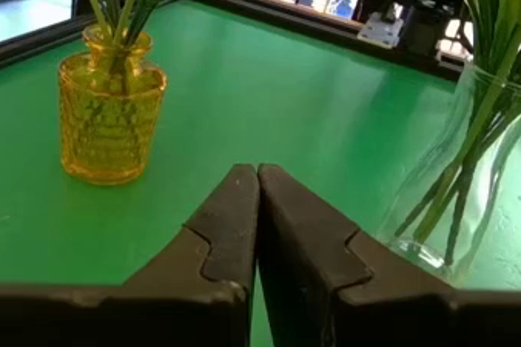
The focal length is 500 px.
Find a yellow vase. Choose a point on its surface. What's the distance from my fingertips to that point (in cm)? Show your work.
Where the fingertips would meet: at (246, 191), depth ≈ 11.0 cm
Yellow vase: at (111, 84), depth ≈ 31.5 cm
Ahead = object depth − fingertip depth = 31.5 − 11.0 = 20.5 cm
Right of the fingertips ≈ -6.6 cm
Down from the fingertips ≈ -3.1 cm
Distance = √(ahead² + right² + down²) = √(20.5² + (-6.6)² + (-3.1)²) = 21.8 cm
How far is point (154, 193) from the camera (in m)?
0.349
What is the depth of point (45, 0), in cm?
318.2
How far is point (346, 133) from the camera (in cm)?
48.2
